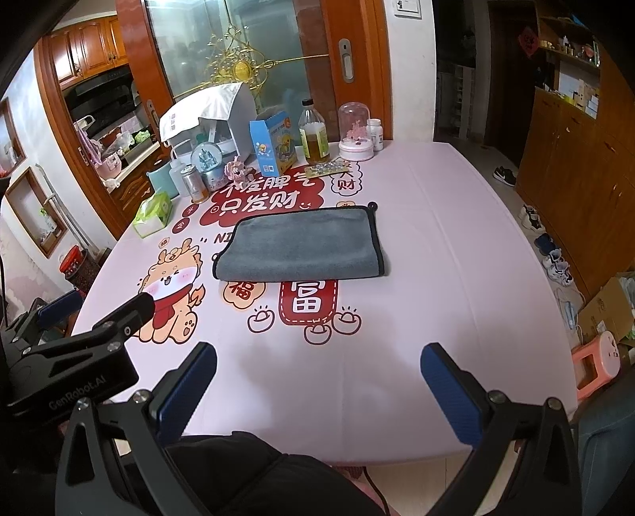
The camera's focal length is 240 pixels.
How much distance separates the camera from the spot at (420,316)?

I'd say 33.5 cm.

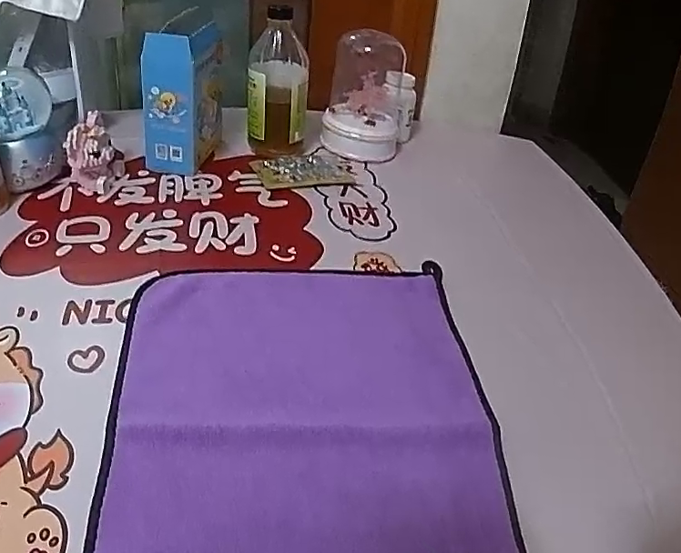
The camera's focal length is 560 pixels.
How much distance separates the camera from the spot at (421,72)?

I'd say 88.7 cm.

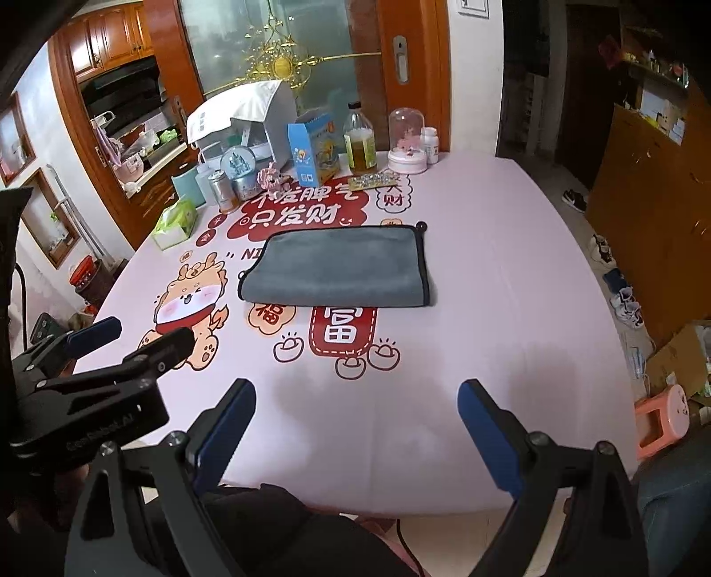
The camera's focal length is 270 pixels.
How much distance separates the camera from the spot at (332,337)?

I'd say 37.7 cm.

